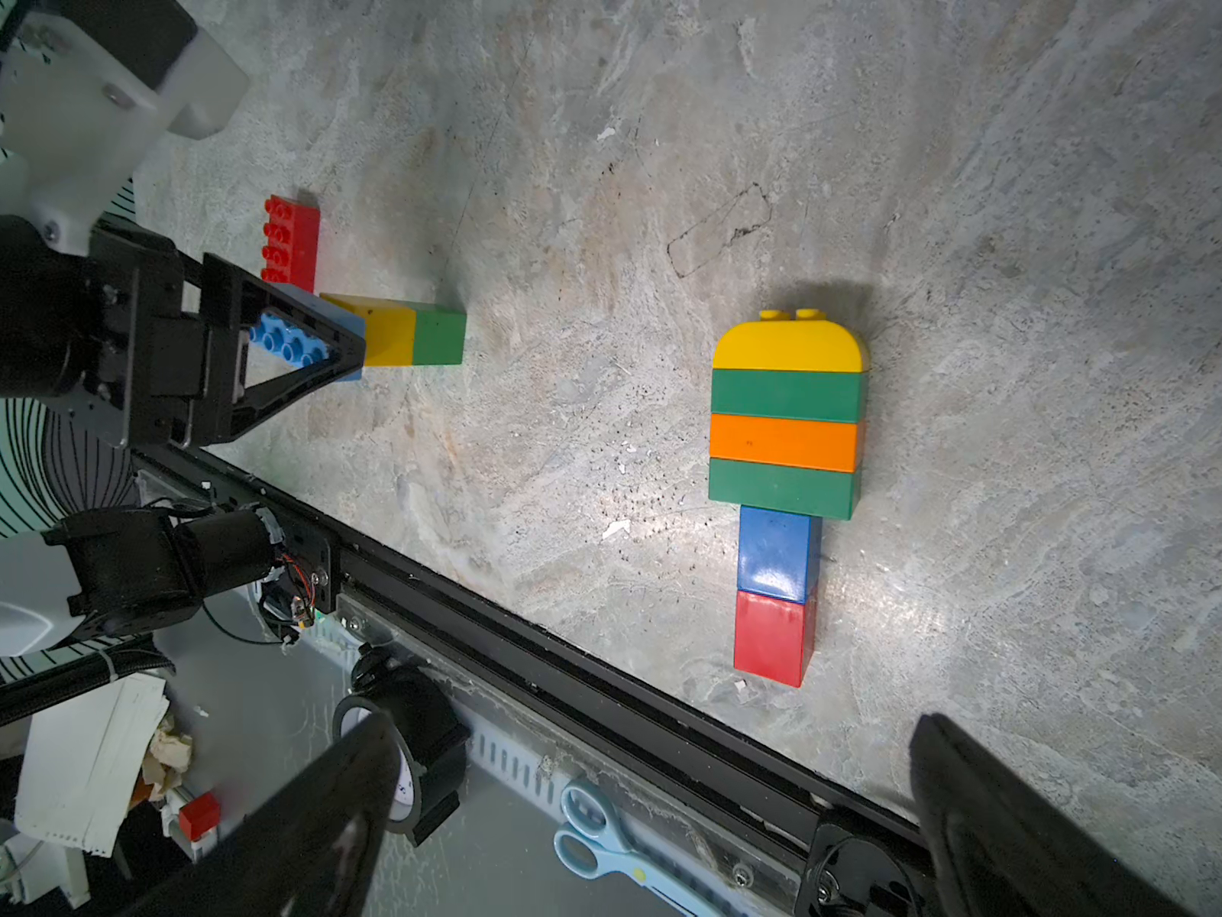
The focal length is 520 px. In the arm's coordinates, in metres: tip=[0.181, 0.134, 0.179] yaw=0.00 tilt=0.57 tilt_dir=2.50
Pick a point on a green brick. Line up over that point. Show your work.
Green brick: pixel (783, 488)
Spot straight below the gripper: (805, 535)
Error right in the image ≈ -0.010 m
Error up in the image ≈ 0.019 m
Image right, in the arm's axes = (cos(yaw), sin(yaw)) = (cos(0.00), sin(0.00)) = (1.000, 0.000)
Image up, in the arm's axes = (-sin(yaw), cos(yaw)) = (0.000, 1.000)
Move = error right * image right + error up * image up = -0.010 * (1.000, 0.000) + 0.019 * (0.000, 1.000) = (-0.010, 0.019) m
New position = tip + move = (0.181, 0.134) + (-0.010, 0.019) = (0.171, 0.153) m
Distance to move = sqrt((-0.010)^2 + 0.019^2) = 0.021 m
Lined up to begin with (within 0.02 m)? 0.021 >= 0.02, so no
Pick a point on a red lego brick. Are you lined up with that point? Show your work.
Red lego brick: pixel (774, 625)
Spot straight below the gripper: (805, 535)
Error right in the image ≈ -0.012 m
Error up in the image ≈ -0.041 m
Image right, in the arm's axes = (cos(yaw), sin(yaw)) = (cos(0.00), sin(0.00)) = (1.000, 0.000)
Image up, in the arm's axes = (-sin(yaw), cos(yaw)) = (0.000, 1.000)
Move = error right * image right + error up * image up = -0.012 * (1.000, 0.000) + (-0.041) * (0.000, 1.000) = (-0.012, -0.041) m
New position = tip + move = (0.181, 0.134) + (-0.012, -0.041) = (0.169, 0.093) m
Distance to move = sqrt((-0.012)^2 + (-0.041)^2) = 0.043 m
Lined up (within 0.02 m)? 0.043 >= 0.02, so no
